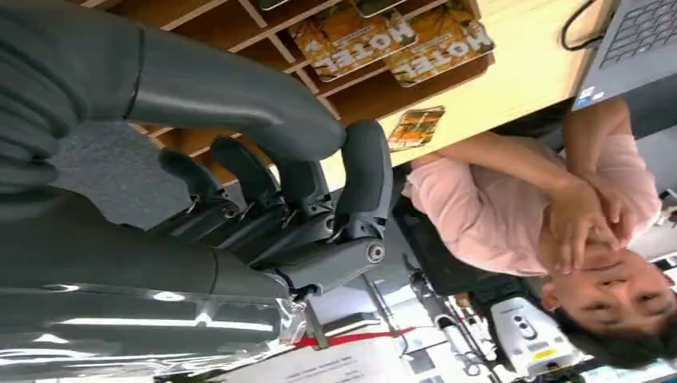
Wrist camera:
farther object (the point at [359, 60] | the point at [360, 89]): point at [360, 89]
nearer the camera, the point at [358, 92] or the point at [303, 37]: point at [303, 37]
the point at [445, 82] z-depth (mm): 272
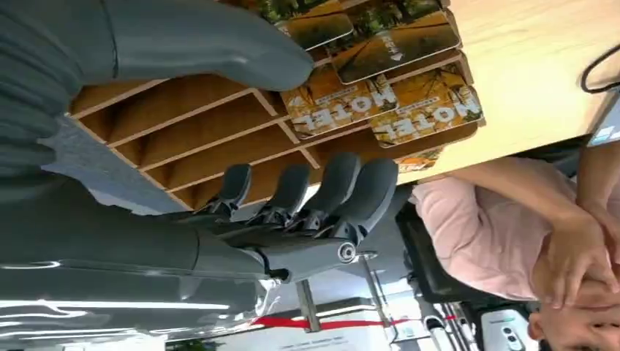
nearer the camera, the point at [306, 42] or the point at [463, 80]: point at [306, 42]
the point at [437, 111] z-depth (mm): 228
